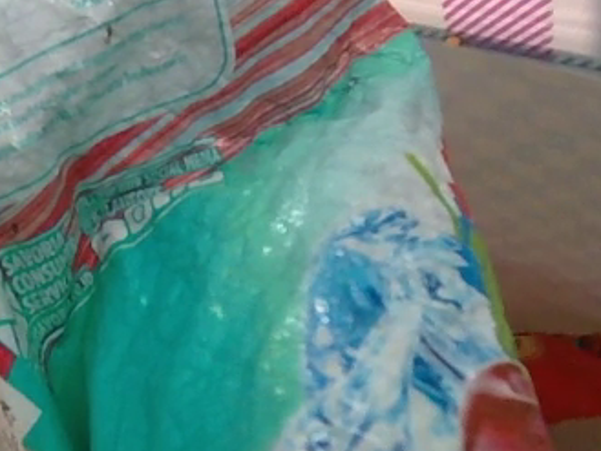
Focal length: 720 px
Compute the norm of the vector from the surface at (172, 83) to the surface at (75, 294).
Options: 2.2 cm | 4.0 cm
2.2 cm

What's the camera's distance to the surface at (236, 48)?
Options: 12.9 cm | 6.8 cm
6.8 cm

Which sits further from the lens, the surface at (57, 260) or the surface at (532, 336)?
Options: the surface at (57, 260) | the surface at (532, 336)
the surface at (532, 336)

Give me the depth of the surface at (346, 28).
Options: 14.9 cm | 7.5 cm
7.5 cm

